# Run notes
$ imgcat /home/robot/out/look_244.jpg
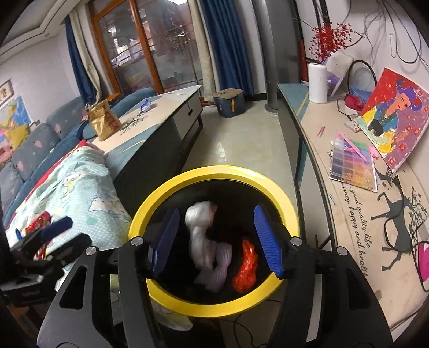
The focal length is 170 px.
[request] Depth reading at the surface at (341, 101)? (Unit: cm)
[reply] 59.1 centimeters
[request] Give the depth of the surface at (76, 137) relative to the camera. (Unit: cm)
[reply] 162.4 centimeters
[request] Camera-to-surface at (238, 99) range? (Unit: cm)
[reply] 156.4 centimeters
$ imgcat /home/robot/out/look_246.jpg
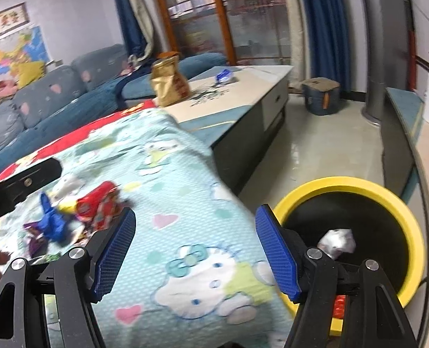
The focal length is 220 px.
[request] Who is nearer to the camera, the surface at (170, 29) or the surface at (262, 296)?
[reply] the surface at (262, 296)
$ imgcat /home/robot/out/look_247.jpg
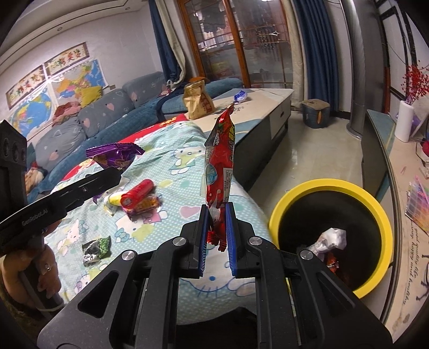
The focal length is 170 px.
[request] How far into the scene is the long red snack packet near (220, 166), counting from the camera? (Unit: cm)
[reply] 12.2 centimeters
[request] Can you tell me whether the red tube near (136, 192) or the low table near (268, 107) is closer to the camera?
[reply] the red tube
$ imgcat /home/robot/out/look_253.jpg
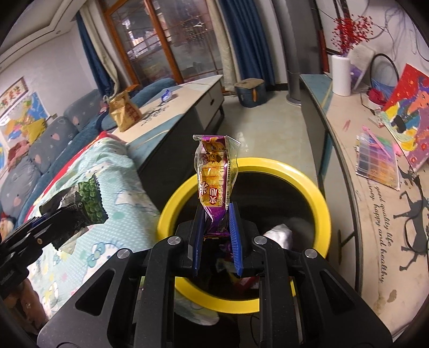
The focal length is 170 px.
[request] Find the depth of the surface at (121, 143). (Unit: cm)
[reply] 56.7 centimeters
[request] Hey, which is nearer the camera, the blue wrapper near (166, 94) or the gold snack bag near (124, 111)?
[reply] the gold snack bag
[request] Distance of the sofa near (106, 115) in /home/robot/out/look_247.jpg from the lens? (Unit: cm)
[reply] 209.2 centimeters
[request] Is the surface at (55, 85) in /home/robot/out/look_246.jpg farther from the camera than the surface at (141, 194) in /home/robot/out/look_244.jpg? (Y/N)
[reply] Y
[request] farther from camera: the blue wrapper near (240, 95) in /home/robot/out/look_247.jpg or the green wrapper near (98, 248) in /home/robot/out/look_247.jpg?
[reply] the blue wrapper
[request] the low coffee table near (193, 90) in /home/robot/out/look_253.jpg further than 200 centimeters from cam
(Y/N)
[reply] N
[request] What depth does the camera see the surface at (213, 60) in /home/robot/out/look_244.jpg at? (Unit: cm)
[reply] 154.6 centimeters
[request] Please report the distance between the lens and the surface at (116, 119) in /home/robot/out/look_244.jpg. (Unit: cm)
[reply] 96.7 centimeters
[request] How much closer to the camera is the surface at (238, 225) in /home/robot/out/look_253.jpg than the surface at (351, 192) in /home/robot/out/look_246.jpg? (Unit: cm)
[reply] 24.6 centimeters
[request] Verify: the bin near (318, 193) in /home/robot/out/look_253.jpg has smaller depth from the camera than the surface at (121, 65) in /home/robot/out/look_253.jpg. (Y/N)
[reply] Y
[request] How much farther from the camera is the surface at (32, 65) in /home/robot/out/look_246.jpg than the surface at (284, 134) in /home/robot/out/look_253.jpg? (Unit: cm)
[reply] 60.2 centimeters
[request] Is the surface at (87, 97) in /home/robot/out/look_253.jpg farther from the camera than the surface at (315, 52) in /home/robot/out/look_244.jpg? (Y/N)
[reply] Y
